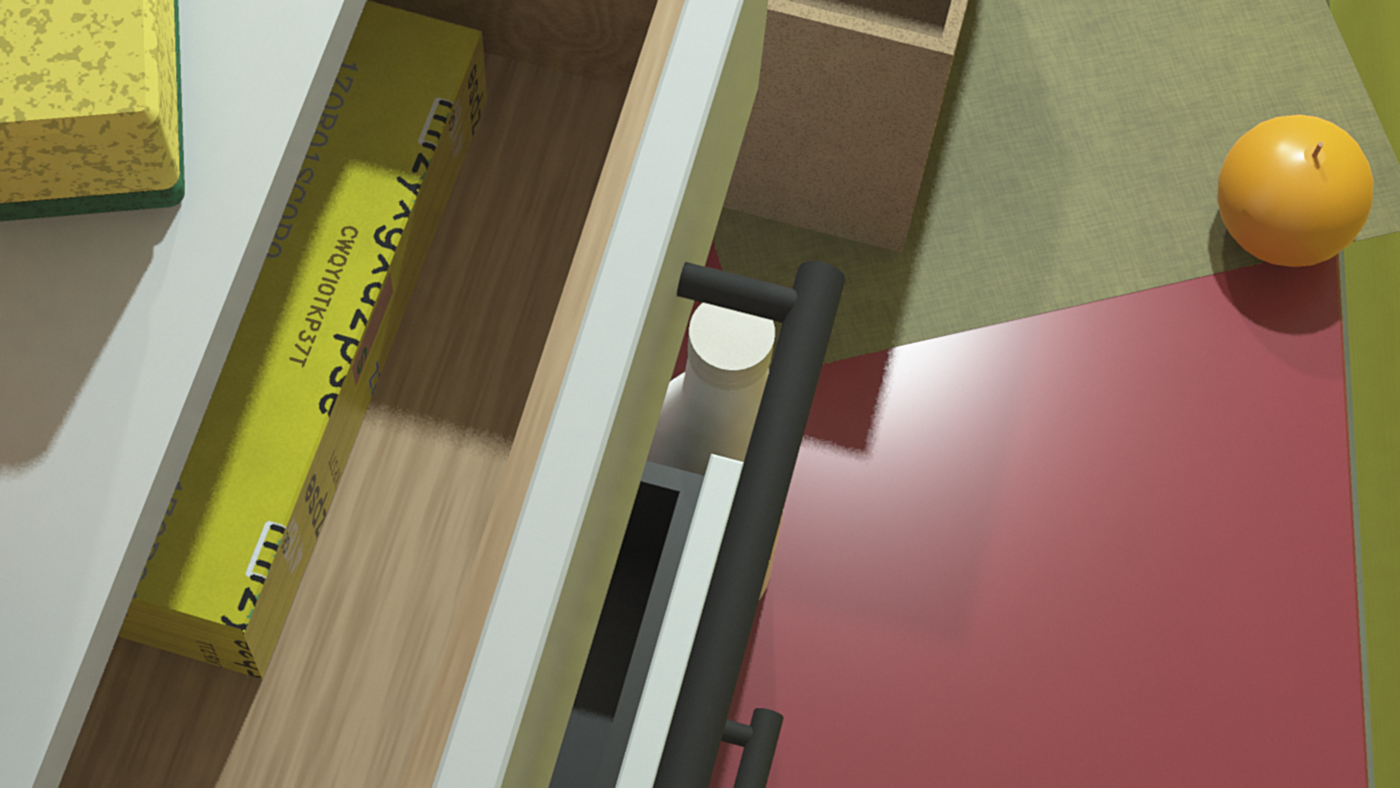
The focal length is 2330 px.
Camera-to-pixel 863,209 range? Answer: 106.9 centimeters
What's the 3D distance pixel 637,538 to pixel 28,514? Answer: 46.4 centimeters
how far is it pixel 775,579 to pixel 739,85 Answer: 50.8 centimeters
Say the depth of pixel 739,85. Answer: 54.1 centimeters
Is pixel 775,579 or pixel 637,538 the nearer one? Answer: pixel 637,538
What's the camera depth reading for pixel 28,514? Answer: 42.4 centimeters
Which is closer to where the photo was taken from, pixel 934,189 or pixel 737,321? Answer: pixel 737,321
